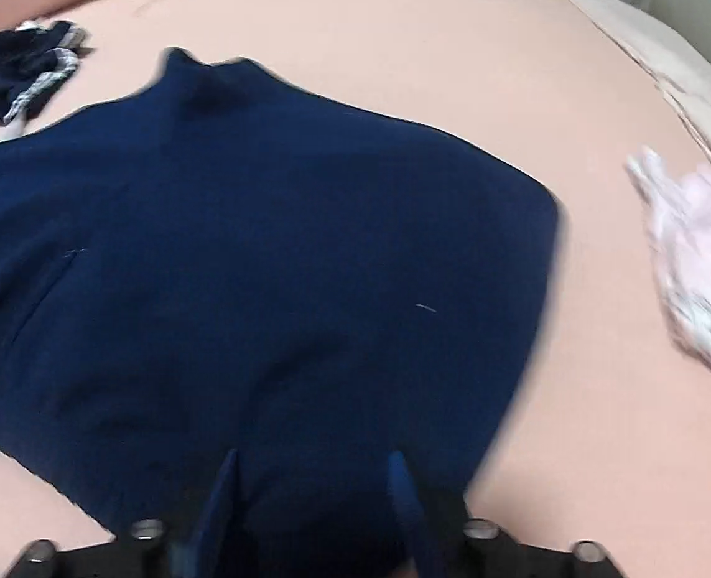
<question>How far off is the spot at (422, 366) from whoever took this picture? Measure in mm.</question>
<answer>145 mm.</answer>
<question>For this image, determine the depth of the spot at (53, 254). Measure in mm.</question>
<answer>151 mm.</answer>
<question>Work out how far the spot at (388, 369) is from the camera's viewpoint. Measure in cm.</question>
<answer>14.2 cm.</answer>
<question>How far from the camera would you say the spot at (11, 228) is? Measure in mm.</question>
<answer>157 mm.</answer>
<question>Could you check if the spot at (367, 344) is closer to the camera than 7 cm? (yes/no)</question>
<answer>No.</answer>
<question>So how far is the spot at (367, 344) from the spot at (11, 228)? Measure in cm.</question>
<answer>21.6 cm.</answer>
